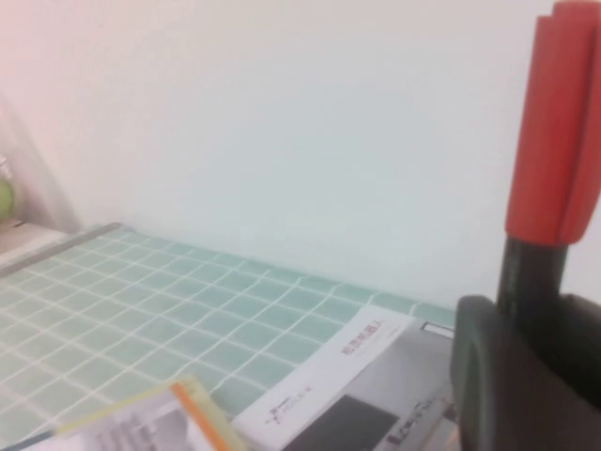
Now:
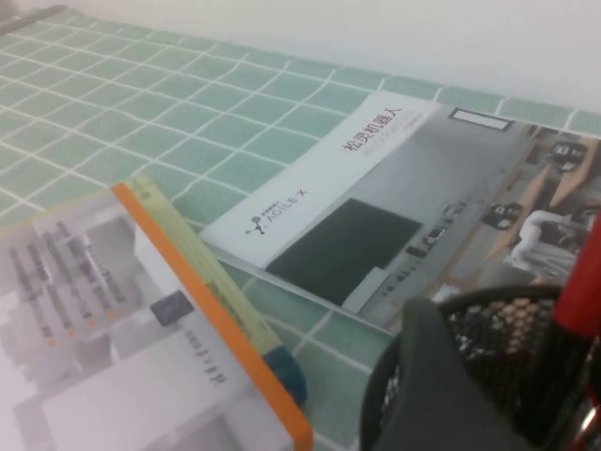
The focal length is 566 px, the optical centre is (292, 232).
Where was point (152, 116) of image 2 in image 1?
[193, 322]
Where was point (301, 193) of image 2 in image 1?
[308, 389]
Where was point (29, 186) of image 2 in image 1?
[98, 380]
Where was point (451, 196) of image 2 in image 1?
[421, 395]
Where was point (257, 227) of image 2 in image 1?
[274, 418]
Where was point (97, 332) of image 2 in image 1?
out of view
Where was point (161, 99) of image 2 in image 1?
[199, 307]
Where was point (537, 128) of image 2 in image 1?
hidden
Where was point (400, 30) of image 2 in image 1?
[382, 261]
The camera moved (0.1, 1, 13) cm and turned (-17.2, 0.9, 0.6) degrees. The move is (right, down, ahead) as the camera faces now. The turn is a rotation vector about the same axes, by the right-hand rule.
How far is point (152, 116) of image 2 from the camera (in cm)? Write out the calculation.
Same point in image 1: (193, 322)
Lens distortion: small
Without the rotation = (193, 322) rotated by (17.2, -0.9, -0.6) degrees = (184, 152)
Parallax in y = 152 - 116 = 36 px
Pixels from centre = 152 - 232 = -80 px
Depth = (focal length * move down - pixels from centre * move ahead) / parallax = (566 * 1 - (-80) * 13) / 36 = (566 - (-1040)) / 36 = 1606 / 36 = 44.6 cm
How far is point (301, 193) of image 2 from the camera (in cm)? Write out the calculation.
Same point in image 1: (308, 389)
Lens distortion: small
Without the rotation = (308, 389) rotated by (17.2, -0.9, -0.6) degrees = (299, 215)
Parallax in y = 215 - 193 = 22 px
Pixels from centre = 215 - 232 = -17 px
Depth = (focal length * move down - pixels from centre * move ahead) / parallax = (566 * 1 - (-17) * 13) / 22 = (566 - (-221)) / 22 = 787 / 22 = 35.8 cm
